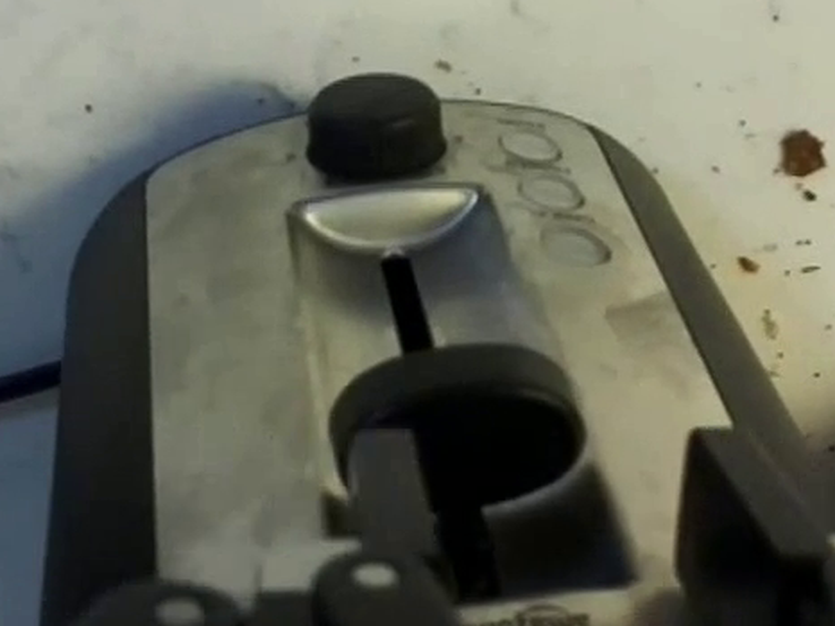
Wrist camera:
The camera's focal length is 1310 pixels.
The dark dial at (373, 128) measures 0.03 m across.
